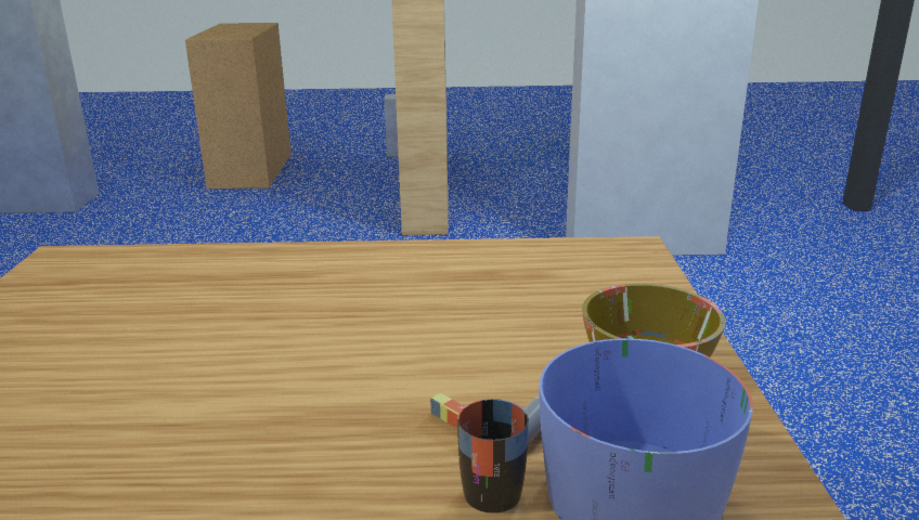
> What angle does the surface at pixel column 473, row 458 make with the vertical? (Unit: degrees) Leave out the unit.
1
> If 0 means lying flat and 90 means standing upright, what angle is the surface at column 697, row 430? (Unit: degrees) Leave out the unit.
83
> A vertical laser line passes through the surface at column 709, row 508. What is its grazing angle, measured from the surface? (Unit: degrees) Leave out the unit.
7
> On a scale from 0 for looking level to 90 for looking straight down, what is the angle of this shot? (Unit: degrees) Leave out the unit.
23
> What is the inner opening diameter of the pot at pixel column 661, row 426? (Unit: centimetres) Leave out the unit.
13.2
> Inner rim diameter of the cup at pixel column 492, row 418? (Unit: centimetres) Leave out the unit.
4.6
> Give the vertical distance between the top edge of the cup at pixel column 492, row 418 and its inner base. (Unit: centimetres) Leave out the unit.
5.7
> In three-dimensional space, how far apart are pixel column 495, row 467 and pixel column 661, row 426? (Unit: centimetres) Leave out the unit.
14.9
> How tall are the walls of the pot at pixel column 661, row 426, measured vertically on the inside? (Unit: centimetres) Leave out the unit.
8.4
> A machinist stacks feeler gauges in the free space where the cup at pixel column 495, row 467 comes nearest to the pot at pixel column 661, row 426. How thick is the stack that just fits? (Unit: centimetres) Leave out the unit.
0.8
